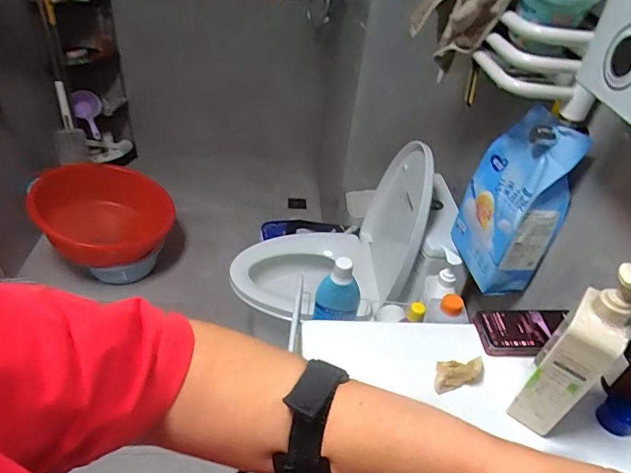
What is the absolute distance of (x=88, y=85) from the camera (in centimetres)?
217.8

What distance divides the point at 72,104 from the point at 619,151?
7.276 ft

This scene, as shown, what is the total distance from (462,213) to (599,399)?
1.666 feet

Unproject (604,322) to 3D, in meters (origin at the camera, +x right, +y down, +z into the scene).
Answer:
(0.312, 0.093, 0.501)

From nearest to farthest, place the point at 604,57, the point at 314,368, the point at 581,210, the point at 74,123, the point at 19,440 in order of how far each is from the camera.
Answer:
1. the point at 19,440
2. the point at 314,368
3. the point at 604,57
4. the point at 581,210
5. the point at 74,123

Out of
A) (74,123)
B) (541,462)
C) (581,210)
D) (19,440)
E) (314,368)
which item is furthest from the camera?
(74,123)

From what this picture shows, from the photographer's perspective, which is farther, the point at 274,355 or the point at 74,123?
the point at 74,123

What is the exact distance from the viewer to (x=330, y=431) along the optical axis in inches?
10.54

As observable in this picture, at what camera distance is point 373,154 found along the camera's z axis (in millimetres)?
1569

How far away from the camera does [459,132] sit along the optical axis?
134.3 cm

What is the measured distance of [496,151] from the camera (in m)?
0.97

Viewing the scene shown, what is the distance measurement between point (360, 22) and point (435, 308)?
1322mm

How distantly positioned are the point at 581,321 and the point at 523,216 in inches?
16.33

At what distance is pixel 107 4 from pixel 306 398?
7.090 ft

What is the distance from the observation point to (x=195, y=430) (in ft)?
0.91

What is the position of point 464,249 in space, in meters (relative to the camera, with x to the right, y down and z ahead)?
(0.336, 0.029, 1.036)

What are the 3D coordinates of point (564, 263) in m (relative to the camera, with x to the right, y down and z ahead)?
(0.485, 0.054, 0.902)

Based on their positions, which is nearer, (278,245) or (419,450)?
(419,450)

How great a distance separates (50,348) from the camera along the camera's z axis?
0.716ft

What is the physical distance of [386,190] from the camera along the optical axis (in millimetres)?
1430

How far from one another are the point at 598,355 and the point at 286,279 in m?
1.10

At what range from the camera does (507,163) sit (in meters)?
0.96
